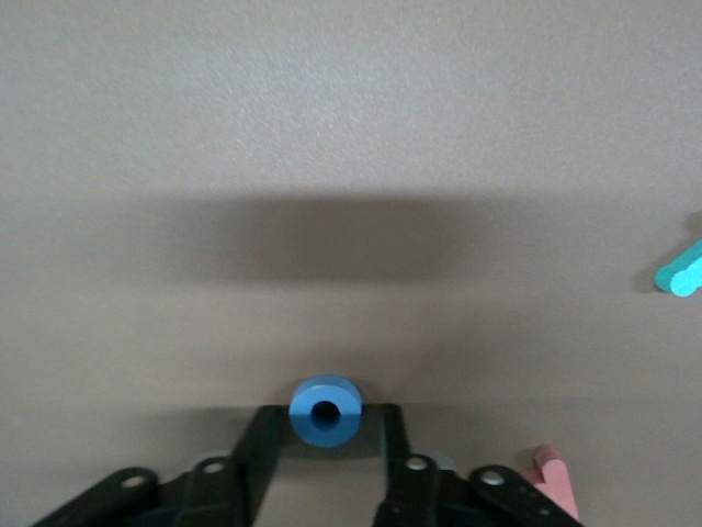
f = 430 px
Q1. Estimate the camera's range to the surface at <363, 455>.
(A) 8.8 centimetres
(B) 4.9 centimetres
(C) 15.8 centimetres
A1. C

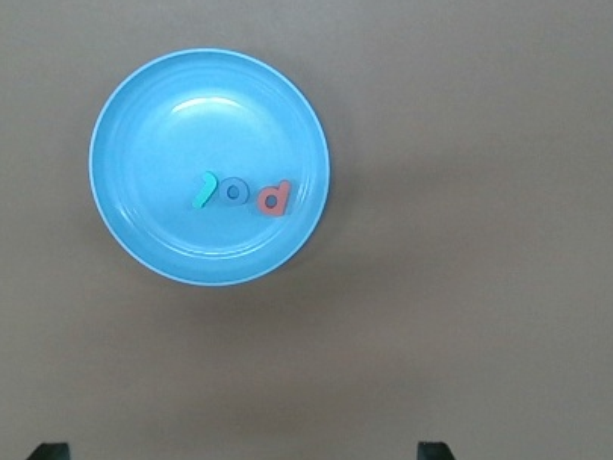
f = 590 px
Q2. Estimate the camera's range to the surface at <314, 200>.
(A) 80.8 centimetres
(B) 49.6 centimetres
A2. B

